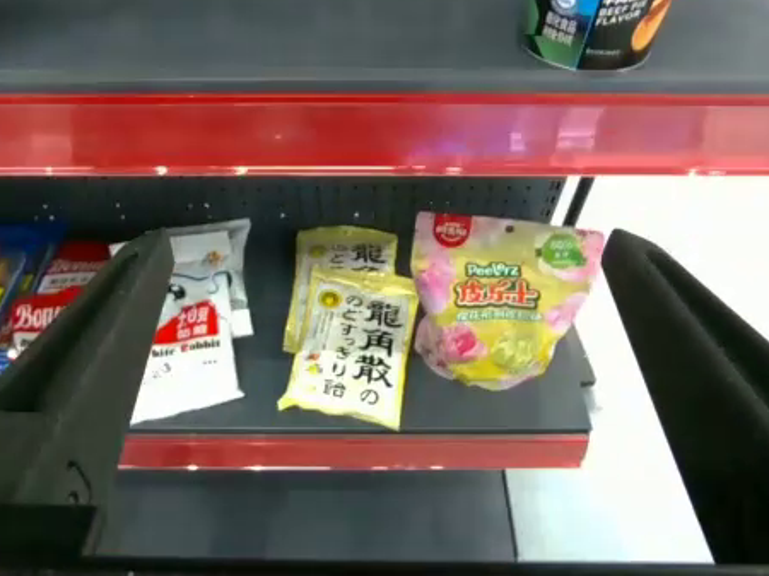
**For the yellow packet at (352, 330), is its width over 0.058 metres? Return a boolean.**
True

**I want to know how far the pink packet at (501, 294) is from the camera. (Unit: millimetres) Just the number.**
546

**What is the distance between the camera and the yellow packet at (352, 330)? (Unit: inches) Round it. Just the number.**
25

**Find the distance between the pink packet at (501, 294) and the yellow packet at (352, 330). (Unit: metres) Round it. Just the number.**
0.18

